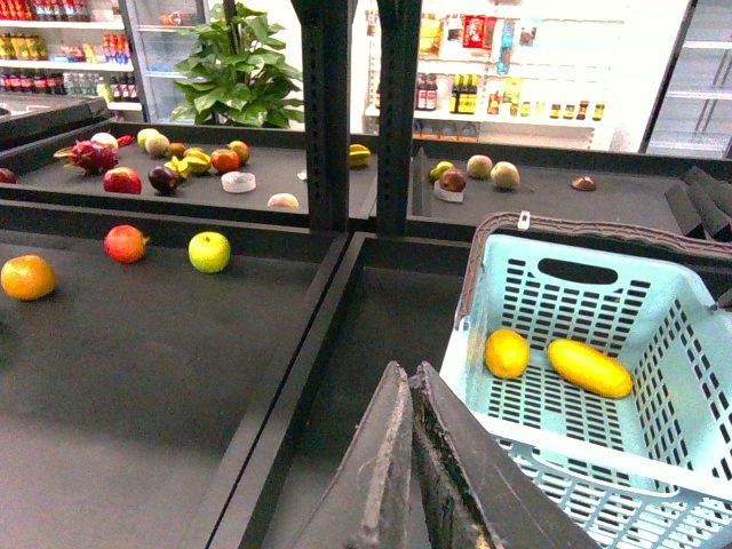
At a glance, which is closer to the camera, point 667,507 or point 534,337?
point 667,507

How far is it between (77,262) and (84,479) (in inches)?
22.96

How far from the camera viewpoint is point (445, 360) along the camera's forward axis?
0.434m

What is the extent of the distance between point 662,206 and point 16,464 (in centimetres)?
155.6

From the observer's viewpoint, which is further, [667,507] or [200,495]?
[200,495]

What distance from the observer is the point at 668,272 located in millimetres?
607

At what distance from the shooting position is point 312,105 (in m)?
0.849

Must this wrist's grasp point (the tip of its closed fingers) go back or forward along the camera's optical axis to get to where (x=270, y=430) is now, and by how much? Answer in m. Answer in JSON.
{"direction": "forward", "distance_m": 0.424}

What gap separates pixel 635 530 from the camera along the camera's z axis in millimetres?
402

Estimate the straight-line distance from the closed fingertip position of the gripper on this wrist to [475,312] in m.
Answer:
0.428

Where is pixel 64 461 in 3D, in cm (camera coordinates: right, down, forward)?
(-36.9, 22.2, 55.5)

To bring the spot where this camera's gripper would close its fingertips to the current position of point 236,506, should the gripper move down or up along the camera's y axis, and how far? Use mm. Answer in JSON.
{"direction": "down", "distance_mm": 202}

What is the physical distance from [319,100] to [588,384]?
0.655 m

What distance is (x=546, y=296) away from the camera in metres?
0.680

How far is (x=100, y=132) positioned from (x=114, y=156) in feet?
1.128

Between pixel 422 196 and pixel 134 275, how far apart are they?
2.565 feet

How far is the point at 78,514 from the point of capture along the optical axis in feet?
1.633

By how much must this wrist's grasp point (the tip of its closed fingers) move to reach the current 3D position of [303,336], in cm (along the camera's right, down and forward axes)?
(-10.1, 6.2, 57.8)

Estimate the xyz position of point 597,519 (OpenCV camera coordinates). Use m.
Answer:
(0.207, 0.213, 0.403)

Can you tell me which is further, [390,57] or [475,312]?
[390,57]

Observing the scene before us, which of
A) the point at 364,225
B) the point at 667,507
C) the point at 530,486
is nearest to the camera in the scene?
the point at 530,486

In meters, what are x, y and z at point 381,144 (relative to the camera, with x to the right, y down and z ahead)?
(0.031, -0.262, 0.882)

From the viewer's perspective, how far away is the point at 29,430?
0.595 m

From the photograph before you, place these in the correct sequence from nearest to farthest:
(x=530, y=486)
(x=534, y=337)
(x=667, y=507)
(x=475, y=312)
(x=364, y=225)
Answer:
(x=530, y=486) < (x=667, y=507) < (x=475, y=312) < (x=534, y=337) < (x=364, y=225)

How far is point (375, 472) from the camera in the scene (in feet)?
0.218

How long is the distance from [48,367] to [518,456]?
0.693 m

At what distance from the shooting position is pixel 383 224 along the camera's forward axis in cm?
96.4
